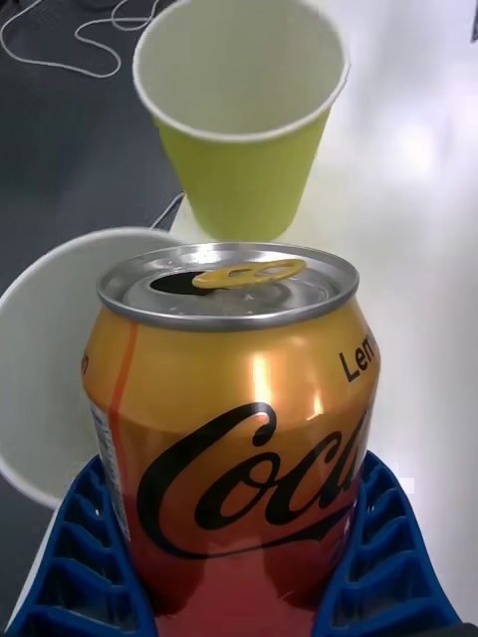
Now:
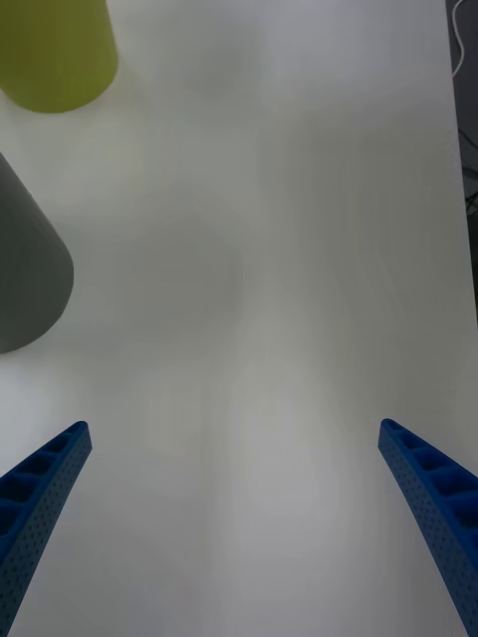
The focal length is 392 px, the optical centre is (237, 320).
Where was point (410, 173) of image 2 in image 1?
out of view
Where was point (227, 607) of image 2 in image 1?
out of view
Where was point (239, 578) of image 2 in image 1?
out of view
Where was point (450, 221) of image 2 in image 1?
out of view
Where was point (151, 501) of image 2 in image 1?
out of view
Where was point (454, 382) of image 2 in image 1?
out of view
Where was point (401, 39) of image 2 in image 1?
out of view
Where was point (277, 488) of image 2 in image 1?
out of view
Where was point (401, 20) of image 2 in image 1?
out of view
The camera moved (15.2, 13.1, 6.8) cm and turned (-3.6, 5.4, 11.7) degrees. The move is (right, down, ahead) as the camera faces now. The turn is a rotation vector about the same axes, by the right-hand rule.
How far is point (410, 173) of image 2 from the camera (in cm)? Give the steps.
In image 1: out of view, so can't triangulate
Estimated depth: about 47.0 cm
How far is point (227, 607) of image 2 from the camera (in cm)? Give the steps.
In image 1: out of view, so can't triangulate
Estimated depth: about 33.7 cm
